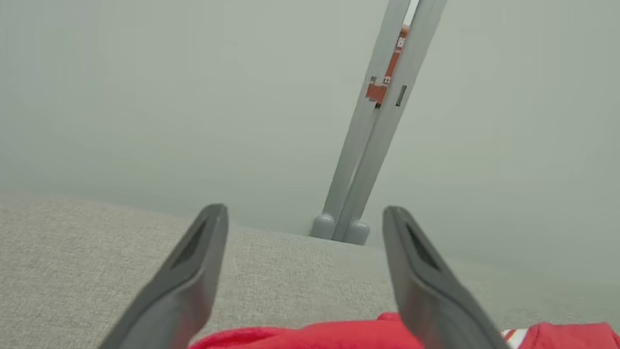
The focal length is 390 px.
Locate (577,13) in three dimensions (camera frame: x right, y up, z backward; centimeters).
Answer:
(40.2, 24.2, -60.8)

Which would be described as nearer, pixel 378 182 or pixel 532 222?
pixel 378 182

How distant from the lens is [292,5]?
22.10 inches

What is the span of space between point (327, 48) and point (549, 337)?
0.473m

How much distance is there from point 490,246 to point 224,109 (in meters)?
0.588

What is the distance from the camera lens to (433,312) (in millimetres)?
75

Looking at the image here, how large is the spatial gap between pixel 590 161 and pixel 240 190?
63.9 centimetres

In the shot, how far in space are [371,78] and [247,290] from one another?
0.426 m

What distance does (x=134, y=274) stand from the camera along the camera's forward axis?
28.9cm

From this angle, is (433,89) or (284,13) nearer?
(284,13)

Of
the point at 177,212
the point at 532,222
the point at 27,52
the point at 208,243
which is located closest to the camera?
the point at 208,243

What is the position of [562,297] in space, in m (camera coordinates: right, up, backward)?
(0.286, -0.140, -0.442)

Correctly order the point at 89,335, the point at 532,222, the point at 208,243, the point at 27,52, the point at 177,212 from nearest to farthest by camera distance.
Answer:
1. the point at 208,243
2. the point at 89,335
3. the point at 27,52
4. the point at 177,212
5. the point at 532,222

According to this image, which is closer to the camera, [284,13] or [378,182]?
[284,13]

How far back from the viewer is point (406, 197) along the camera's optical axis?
0.725 m

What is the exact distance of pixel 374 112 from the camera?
0.652 meters

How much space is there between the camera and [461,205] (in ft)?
2.447

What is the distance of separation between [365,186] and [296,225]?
5.81 inches

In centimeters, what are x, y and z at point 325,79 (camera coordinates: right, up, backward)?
(2.3, 14.6, -61.4)

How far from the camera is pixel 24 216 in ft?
1.069

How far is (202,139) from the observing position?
634mm

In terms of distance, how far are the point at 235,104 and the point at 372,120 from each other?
226 mm

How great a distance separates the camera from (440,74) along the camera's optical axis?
2.068 ft
